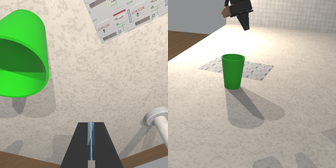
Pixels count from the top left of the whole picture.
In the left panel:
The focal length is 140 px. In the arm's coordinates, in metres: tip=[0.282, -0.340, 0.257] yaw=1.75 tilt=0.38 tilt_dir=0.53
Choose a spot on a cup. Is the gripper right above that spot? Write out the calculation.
Cup: at (13, 58)
Spot straight below the gripper: (72, 18)
Offset right in the image ≈ -0.096 m
Offset up in the image ≈ -0.036 m
Image right, in the arm's axes = (cos(yaw), sin(yaw)) = (cos(1.75), sin(1.75)) = (-0.178, 0.984)
Image up, in the arm's axes = (-sin(yaw), cos(yaw)) = (-0.984, -0.178)
Move = offset right · image right + offset up · image up = -0.096 · (-0.178, 0.984) + (-0.036) · (-0.984, -0.178) = (0.053, -0.088) m
New position = tip + move = (0.282, -0.340) + (0.053, -0.088) = (0.335, -0.428) m
Length of the move = √(0.053² + (-0.088)²) = 0.103 m
Lined up (within 0.02 m)? 0.103 ≥ 0.02, so no
